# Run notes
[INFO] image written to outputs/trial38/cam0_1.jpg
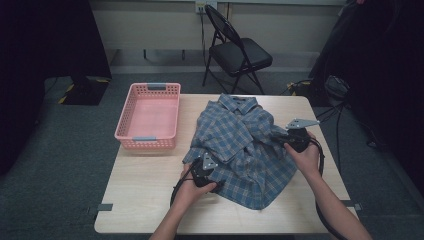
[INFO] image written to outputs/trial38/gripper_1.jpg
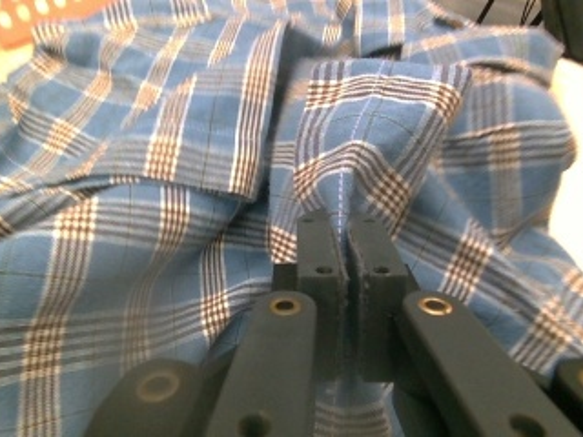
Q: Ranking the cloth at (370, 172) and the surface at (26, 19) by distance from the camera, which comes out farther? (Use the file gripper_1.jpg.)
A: The surface at (26, 19)
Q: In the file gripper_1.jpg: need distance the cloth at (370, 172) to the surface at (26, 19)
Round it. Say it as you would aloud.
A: Thirty-three centimetres
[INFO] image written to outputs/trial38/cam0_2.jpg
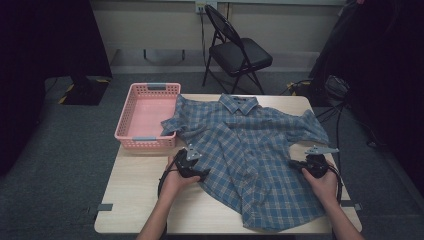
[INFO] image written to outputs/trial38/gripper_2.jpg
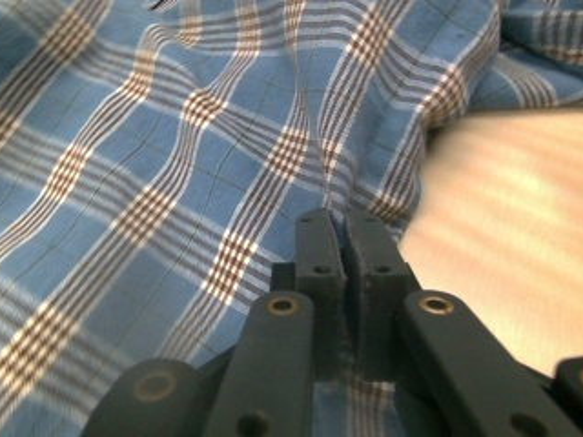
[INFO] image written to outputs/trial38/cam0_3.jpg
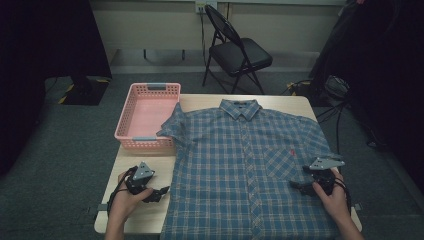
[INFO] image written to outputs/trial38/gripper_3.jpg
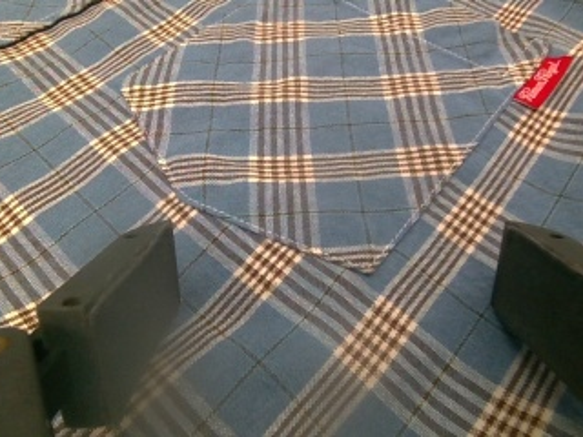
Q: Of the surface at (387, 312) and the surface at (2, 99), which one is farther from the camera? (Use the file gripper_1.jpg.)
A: The surface at (2, 99)
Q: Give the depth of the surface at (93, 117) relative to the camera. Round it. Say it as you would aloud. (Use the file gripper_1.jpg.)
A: Twenty-two centimetres
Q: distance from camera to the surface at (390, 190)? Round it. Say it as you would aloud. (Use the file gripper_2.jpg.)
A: Sixteen centimetres
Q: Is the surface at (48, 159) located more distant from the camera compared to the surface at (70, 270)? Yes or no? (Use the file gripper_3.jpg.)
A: Yes
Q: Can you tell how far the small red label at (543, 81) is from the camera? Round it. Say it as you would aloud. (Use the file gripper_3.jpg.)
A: Eighteen centimetres
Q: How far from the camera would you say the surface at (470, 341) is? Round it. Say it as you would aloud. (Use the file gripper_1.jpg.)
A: Six centimetres
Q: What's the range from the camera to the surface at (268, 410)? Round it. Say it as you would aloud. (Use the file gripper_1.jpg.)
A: Five centimetres
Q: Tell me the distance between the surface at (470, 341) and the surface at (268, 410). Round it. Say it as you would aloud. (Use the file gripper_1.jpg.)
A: Three centimetres
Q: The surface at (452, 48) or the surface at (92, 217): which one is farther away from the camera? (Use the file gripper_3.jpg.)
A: The surface at (452, 48)
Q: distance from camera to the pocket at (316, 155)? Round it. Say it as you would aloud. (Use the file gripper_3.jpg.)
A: Seventeen centimetres
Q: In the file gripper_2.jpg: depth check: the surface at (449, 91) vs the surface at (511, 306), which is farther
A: The surface at (449, 91)
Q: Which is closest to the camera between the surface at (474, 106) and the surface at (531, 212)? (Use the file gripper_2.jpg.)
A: The surface at (531, 212)
